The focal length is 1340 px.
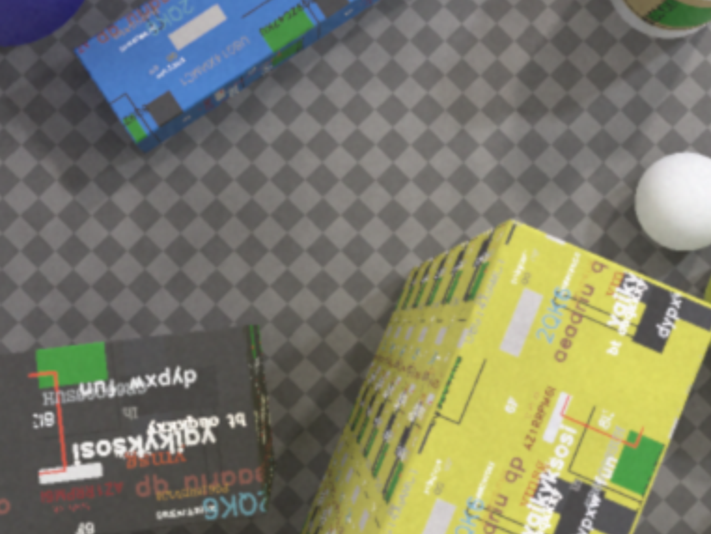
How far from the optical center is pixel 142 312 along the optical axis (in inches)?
23.55

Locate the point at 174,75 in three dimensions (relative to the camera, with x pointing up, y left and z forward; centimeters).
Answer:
(8.1, 7.7, 56.7)

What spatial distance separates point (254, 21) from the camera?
0.57 metres

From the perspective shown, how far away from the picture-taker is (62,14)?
58.8cm

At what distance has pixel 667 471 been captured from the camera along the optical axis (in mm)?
605

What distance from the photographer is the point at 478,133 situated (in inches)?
23.93

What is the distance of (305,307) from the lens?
601mm

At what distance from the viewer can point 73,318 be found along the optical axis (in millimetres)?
597

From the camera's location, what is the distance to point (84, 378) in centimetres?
44.3

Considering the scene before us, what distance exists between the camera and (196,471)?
0.44 meters
